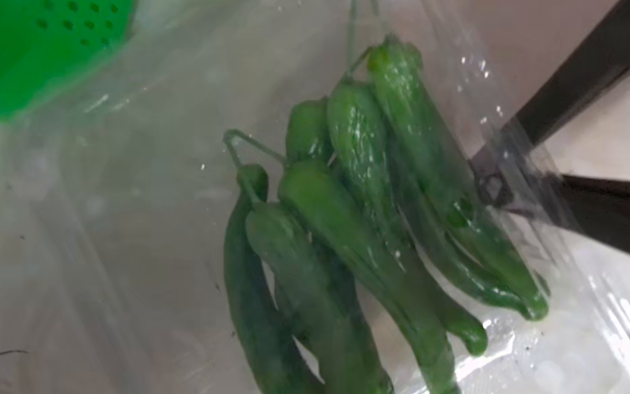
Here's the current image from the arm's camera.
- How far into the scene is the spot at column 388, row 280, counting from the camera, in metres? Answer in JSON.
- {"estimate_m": 0.140}
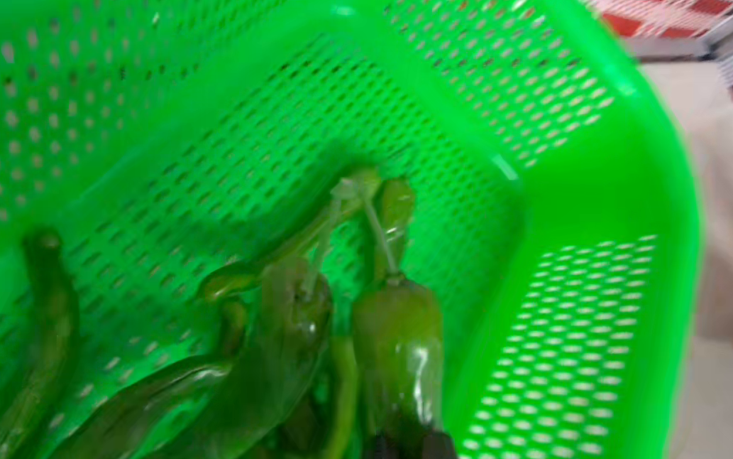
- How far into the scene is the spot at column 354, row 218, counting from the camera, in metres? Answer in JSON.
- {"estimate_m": 0.253}
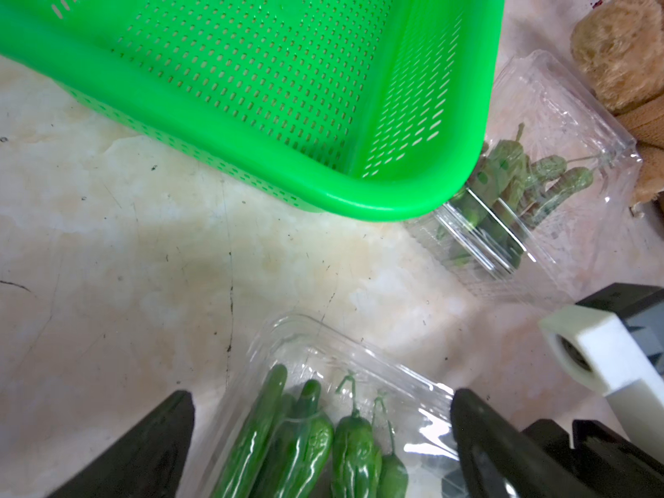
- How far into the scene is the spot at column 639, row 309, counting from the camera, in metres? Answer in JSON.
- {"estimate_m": 0.129}
